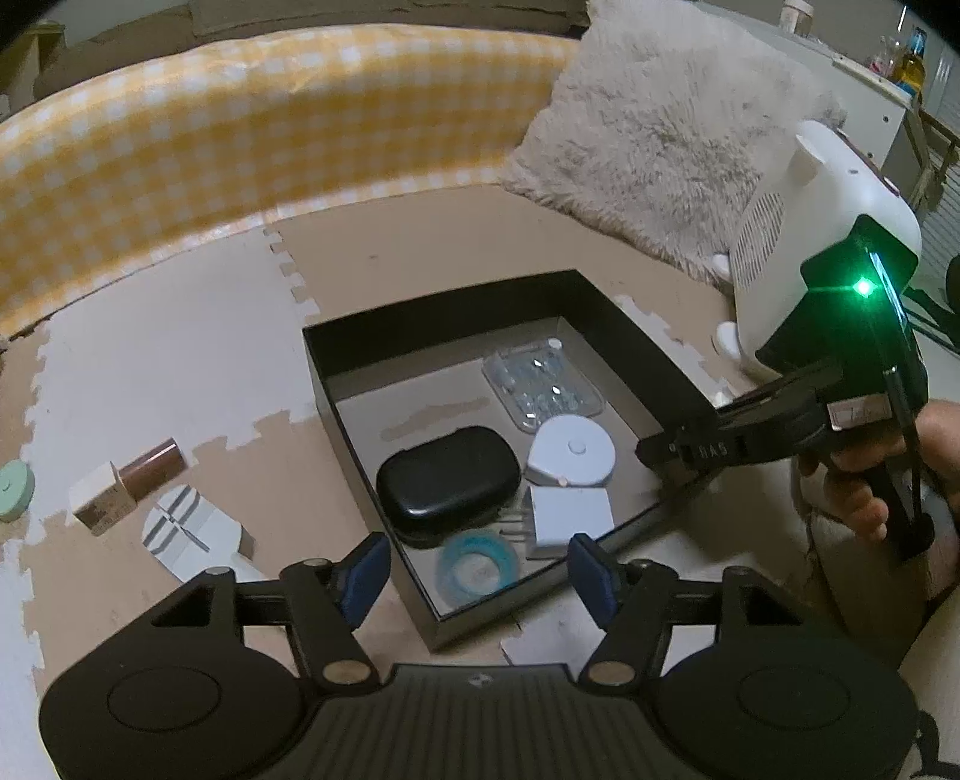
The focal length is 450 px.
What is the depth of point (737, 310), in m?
0.38
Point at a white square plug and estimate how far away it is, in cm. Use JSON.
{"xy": [570, 513], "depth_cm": 23.3}
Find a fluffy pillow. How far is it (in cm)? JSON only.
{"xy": [660, 120], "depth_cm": 37.2}
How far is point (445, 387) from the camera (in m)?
0.30
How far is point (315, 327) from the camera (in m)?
0.23
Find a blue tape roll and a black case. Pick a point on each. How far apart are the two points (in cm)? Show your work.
Blue tape roll: pixel (477, 564), depth ≈ 22.7 cm
Black case: pixel (447, 477), depth ≈ 22.9 cm
Difference in the image plane ≈ 4.8 cm
Depth difference = 22.9 - 22.7 = 0.2 cm
Total distance = √(difference in the image plane² + depth difference²) = √(4.8² + 0.2²) = 4.8 cm
